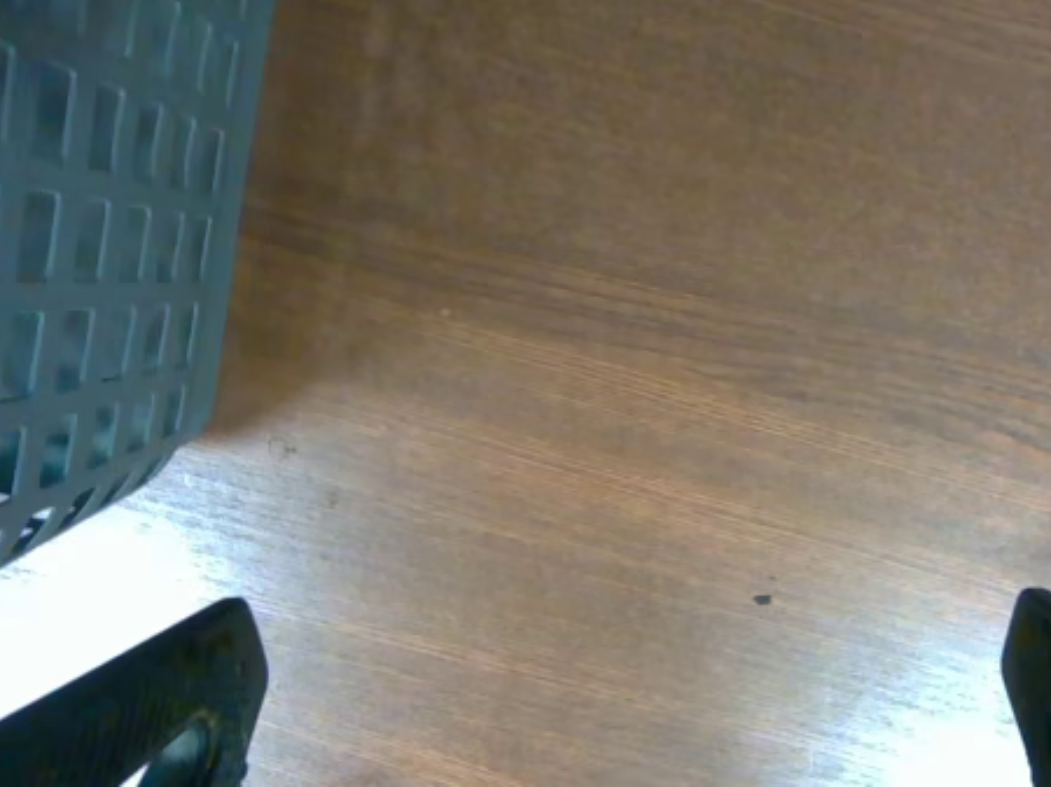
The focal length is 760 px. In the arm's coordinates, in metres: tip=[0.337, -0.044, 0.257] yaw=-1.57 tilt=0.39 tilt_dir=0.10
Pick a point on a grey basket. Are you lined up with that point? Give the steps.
Grey basket: pixel (80, 50)
Where the gripper would land: (662, 403)
Error right in the image ≈ -0.173 m
Error up in the image ≈ 0.118 m
Image right, in the arm's axes = (cos(yaw), sin(yaw)) = (cos(-1.57), sin(-1.57)) = (0.001, -1.000)
Image up, in the arm's axes = (-sin(yaw), cos(yaw)) = (1.000, 0.001)
Move = error right × image right + error up × image up = -0.173 × (0.001, -1.000) + 0.118 × (1.000, 0.001) = (0.118, 0.173) m
Target = tip + move = (0.337, -0.044) + (0.118, 0.173) = (0.455, 0.129) m
Distance to move = √(0.118² + 0.173²) = 0.209 m
Lined up (within 0.02 m)? 0.209 ≥ 0.02, so no
